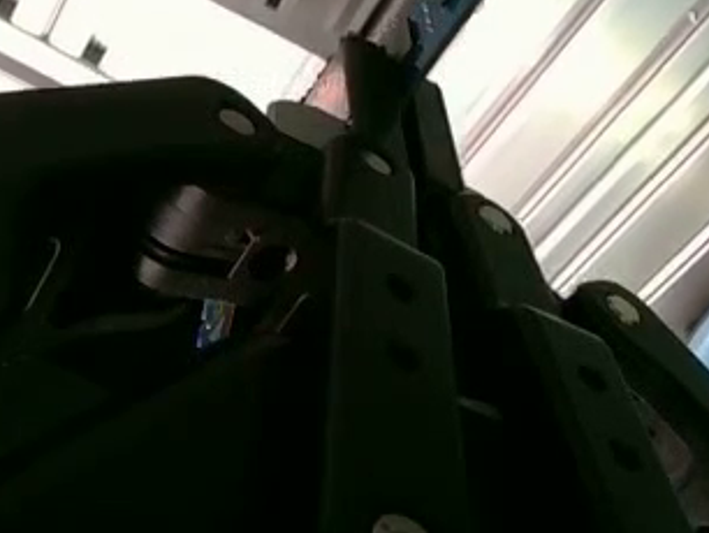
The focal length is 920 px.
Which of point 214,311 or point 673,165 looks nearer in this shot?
point 214,311

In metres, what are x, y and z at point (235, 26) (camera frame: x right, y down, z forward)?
(-0.049, -0.098, 0.366)

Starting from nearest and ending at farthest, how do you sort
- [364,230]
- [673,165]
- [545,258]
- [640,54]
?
[364,230] < [640,54] < [673,165] < [545,258]

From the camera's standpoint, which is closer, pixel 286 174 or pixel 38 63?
pixel 286 174

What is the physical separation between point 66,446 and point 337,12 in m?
0.308

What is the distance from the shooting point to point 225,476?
7.6cm

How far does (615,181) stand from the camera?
16.19 inches

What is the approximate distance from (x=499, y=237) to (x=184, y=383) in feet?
0.203

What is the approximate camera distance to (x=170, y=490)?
0.072 metres

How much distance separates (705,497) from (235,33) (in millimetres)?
298

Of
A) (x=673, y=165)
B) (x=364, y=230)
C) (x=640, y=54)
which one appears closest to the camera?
(x=364, y=230)

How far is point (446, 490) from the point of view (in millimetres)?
77

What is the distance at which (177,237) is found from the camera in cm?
11.1

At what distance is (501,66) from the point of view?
1.234 feet

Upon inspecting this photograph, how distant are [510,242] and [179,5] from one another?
0.877 ft

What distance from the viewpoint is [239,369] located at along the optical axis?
87 millimetres

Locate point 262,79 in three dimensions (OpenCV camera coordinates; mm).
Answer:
(-39, -78, 381)

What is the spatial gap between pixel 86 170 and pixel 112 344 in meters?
0.020

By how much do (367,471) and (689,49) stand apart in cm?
34.3

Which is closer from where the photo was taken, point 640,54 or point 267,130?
point 267,130

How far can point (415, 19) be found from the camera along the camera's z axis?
165mm

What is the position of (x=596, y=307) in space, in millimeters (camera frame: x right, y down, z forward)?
(33, 5, 127)

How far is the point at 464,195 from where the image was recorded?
0.136 m
